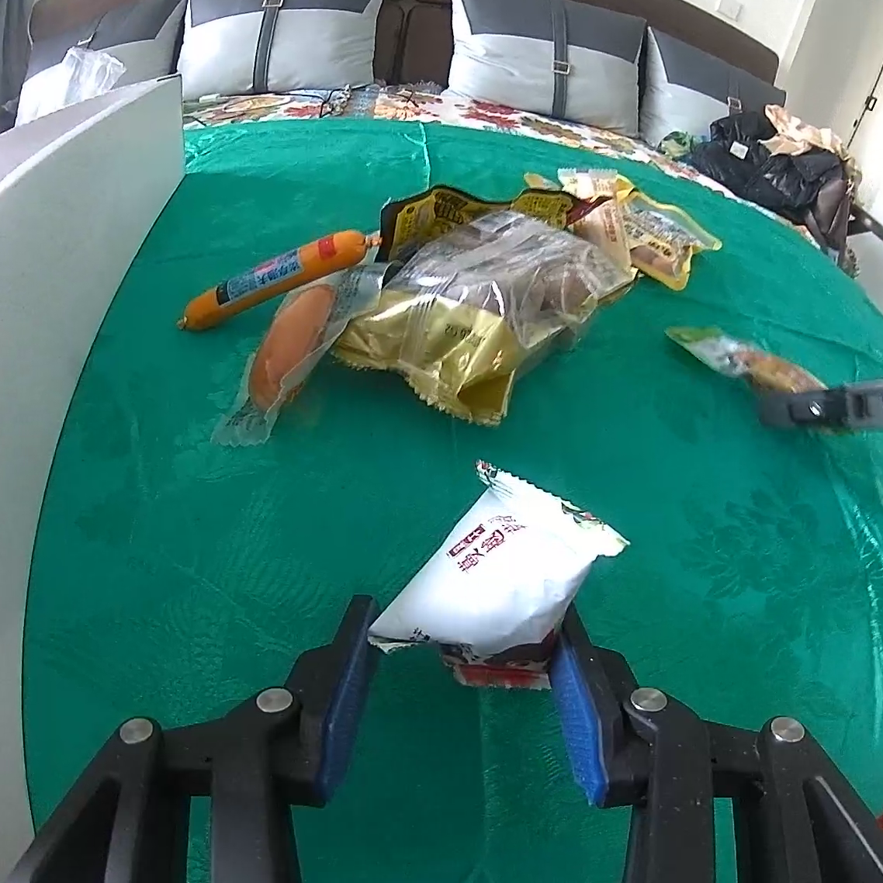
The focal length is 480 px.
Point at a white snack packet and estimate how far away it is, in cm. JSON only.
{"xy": [500, 575], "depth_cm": 9.6}
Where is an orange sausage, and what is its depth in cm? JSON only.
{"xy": [275, 280], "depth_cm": 17.5}
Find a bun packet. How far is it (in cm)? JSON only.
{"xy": [499, 296], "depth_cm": 14.9}
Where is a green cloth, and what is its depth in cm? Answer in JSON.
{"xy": [725, 497], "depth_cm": 18.4}
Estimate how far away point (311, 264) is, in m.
0.17
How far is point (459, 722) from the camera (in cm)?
12.0
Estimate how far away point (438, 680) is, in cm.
12.6
